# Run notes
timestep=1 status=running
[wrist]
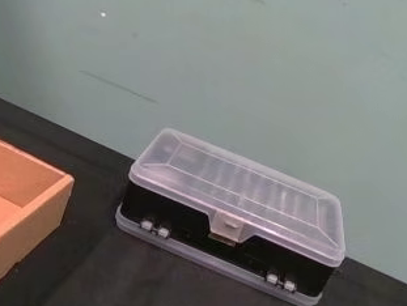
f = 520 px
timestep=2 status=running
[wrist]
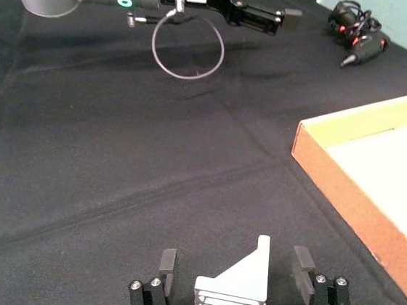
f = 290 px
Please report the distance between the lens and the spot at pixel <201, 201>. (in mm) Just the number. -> 237
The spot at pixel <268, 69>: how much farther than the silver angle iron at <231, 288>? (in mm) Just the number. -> 248
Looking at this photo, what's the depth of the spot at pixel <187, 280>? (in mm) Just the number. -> 190
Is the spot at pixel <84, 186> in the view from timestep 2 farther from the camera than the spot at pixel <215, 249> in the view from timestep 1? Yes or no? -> No
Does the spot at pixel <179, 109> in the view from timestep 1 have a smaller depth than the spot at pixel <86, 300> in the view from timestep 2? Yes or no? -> No
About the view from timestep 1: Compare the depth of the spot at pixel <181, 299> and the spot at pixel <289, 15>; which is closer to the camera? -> spot at pixel <181, 299>
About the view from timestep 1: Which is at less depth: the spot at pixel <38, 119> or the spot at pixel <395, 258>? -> spot at pixel <38, 119>
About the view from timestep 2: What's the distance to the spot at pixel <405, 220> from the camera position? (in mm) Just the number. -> 224
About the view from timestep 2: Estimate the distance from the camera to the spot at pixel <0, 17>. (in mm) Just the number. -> 725
